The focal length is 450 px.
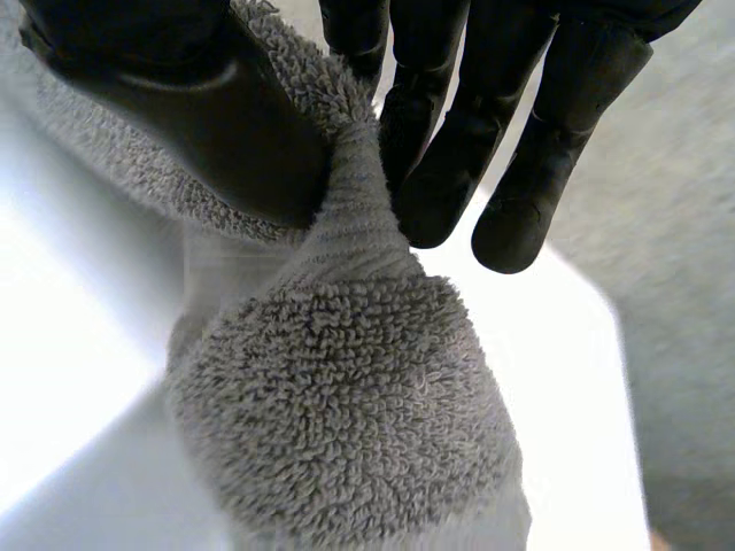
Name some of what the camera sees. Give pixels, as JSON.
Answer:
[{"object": "bunched towel", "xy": [343, 414]}]

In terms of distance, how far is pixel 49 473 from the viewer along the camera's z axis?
0.640 feet

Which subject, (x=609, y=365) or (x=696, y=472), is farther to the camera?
(x=696, y=472)

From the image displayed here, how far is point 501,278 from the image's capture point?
0.54 metres

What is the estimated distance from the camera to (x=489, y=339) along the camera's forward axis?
43.8 centimetres

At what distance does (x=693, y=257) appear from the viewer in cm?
65.9

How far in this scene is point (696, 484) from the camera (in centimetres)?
81.3

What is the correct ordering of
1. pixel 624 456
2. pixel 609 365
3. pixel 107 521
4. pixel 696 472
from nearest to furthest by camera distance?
pixel 107 521 < pixel 624 456 < pixel 609 365 < pixel 696 472

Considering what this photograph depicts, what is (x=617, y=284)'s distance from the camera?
2.354ft

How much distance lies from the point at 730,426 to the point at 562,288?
16.33 inches

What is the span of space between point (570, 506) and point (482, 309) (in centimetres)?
18.9

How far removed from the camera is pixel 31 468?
0.632 feet

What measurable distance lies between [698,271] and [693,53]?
0.996 feet

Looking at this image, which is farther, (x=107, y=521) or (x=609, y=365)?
(x=609, y=365)

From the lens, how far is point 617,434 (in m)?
0.46

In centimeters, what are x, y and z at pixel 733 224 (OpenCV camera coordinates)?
(51.4, -6.6, 62.3)

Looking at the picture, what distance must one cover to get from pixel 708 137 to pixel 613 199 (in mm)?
133

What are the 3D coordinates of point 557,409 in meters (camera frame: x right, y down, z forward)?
(0.184, 0.130, 0.427)
